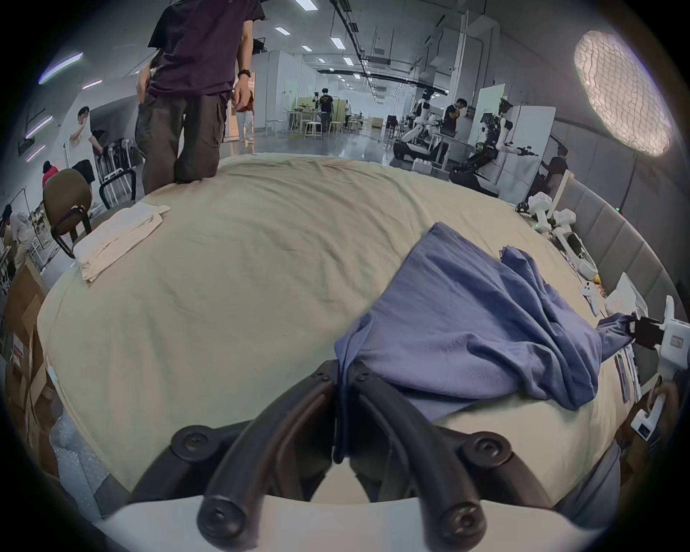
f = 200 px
depth to pixel (214, 189) - 48.5 cm.
pixel (192, 374) observed depth - 15.6 cm.
farther from viewpoint pixel (326, 133) vs pixel (450, 156) - Pixel (326, 133).
pixel (424, 160) range from camera - 296.4 cm.
pixel (176, 337) camera depth - 17.9 cm.
pixel (192, 374) ↔ pixel (176, 337) distance - 5.5 cm.
